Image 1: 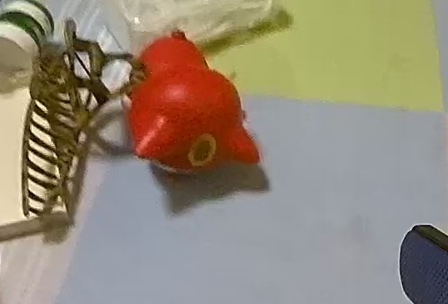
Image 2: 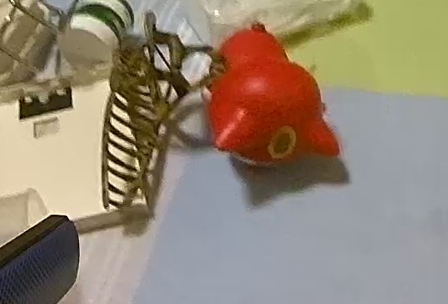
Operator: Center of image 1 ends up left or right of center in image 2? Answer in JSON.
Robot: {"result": "right"}
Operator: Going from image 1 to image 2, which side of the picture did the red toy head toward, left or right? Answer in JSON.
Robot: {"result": "right"}
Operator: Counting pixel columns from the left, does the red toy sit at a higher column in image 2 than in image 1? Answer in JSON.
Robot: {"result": "yes"}
